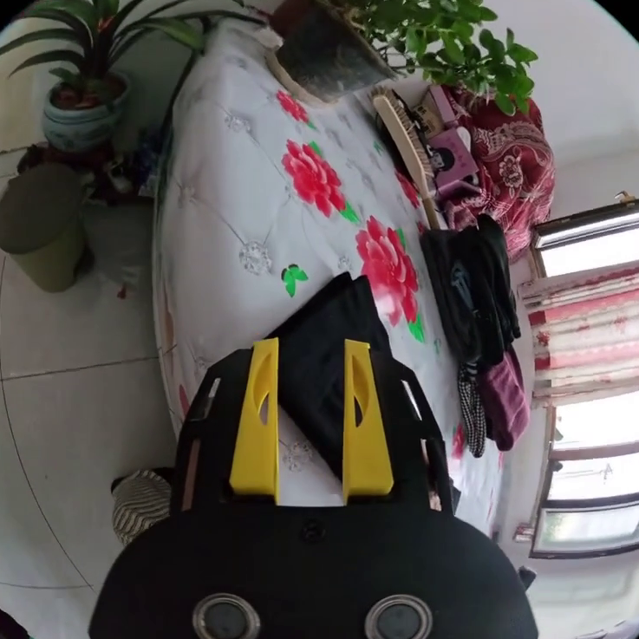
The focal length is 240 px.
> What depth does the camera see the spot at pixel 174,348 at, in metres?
0.255
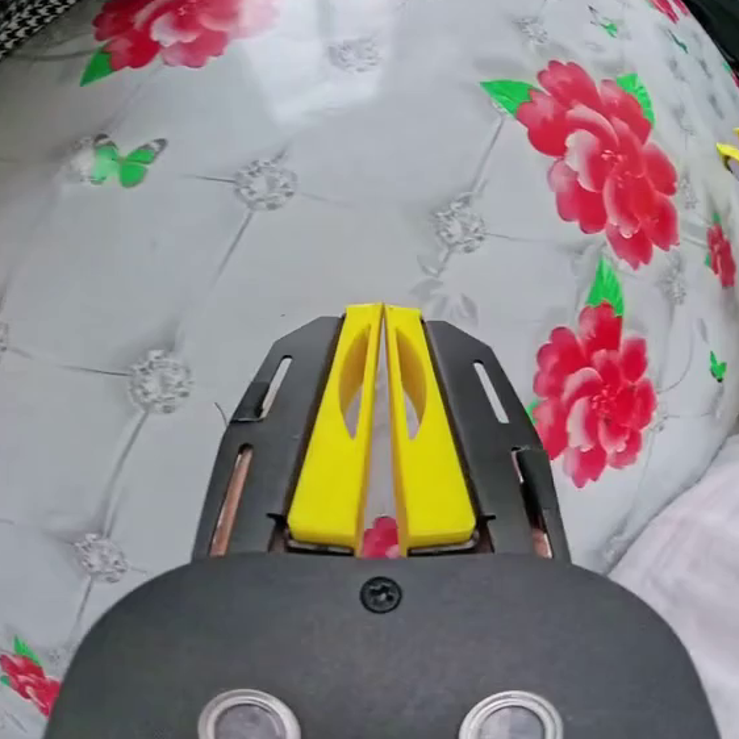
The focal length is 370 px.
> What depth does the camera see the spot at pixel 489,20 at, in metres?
0.240
